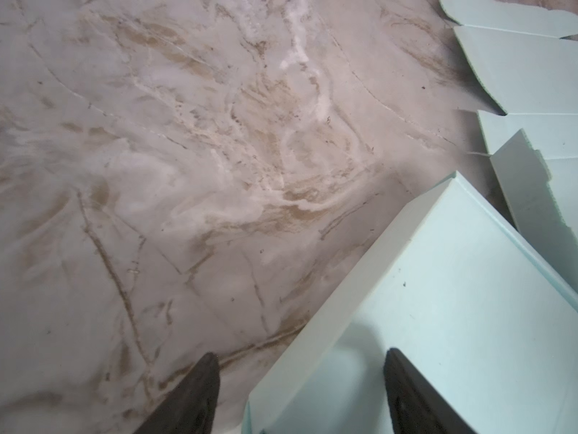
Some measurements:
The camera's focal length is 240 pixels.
How much distance separates the camera from the spot at pixel <525, 183>?
1. 71 millimetres
2. 151 millimetres
Answer:
2
Can you tell how far the spot at pixel <458, 168> is from the camera?
1. 50 millimetres
2. 189 millimetres
3. 98 millimetres
4. 26 millimetres
Answer:
2
Any idea how far the spot at pixel <525, 183> is from the spot at pixel <541, 268>?
1. 571 millimetres
2. 124 millimetres
3. 57 millimetres
4. 266 millimetres
Answer:
3
Please tell me the depth of the spot at pixel <95, 38> as seen from the camera.
1. 161 millimetres
2. 281 millimetres
3. 491 millimetres
4. 859 millimetres
Answer:
1
